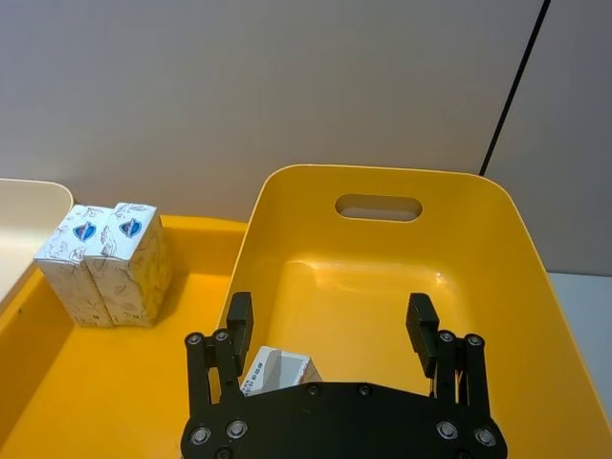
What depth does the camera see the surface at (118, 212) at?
It's roughly 12.1 inches from the lens.
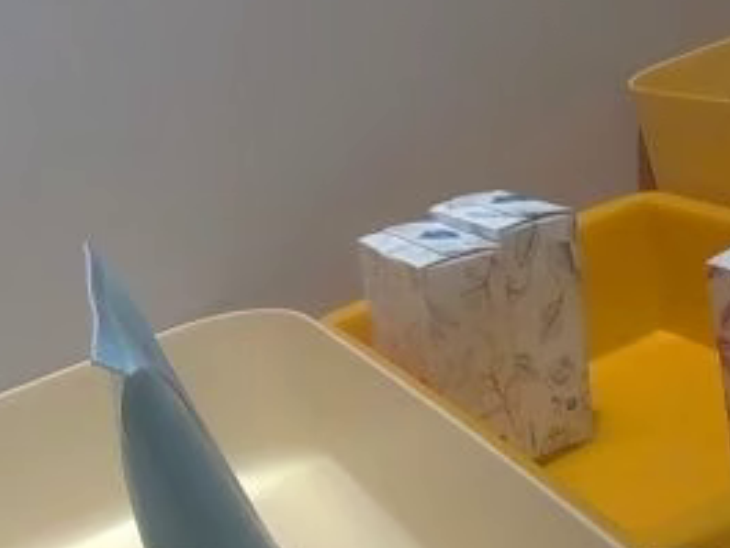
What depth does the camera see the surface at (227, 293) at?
It's roughly 19.2 inches from the lens.
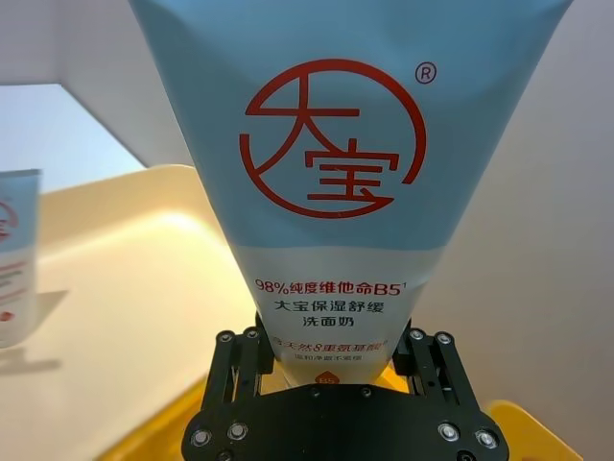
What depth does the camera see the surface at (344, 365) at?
It's roughly 5.3 inches from the lens.
